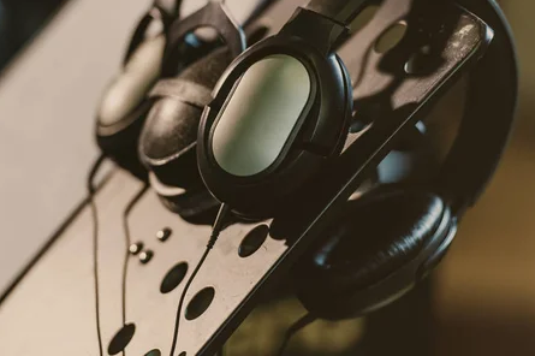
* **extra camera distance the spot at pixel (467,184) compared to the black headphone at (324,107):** 0.11 m
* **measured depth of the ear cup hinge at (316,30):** 0.60 m
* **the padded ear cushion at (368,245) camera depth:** 0.65 m
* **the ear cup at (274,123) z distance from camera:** 0.59 m
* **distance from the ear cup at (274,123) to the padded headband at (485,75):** 0.14 m
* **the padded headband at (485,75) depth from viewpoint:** 0.67 m
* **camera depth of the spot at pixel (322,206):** 0.60 m
